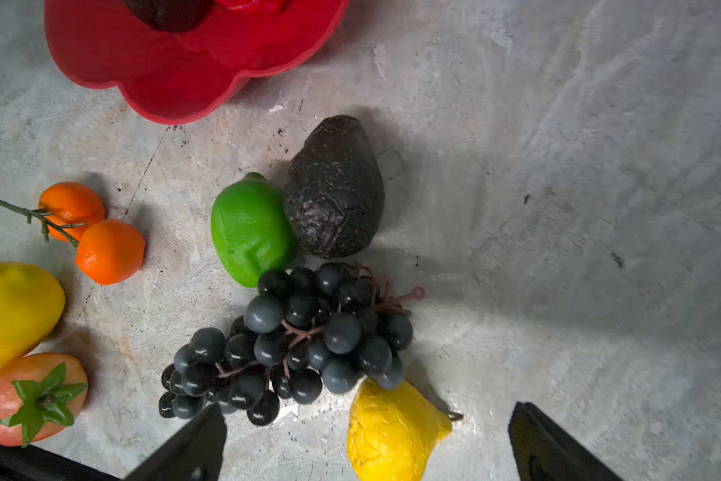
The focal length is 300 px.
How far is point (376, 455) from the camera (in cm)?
14.7
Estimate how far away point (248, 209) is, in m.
0.170
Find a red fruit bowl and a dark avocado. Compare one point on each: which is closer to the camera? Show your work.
Red fruit bowl: pixel (176, 75), depth ≈ 21.0 cm
Dark avocado: pixel (335, 186), depth ≈ 15.0 cm
Depths: 15.0 < 21.0
Closer: dark avocado
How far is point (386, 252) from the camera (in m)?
0.199
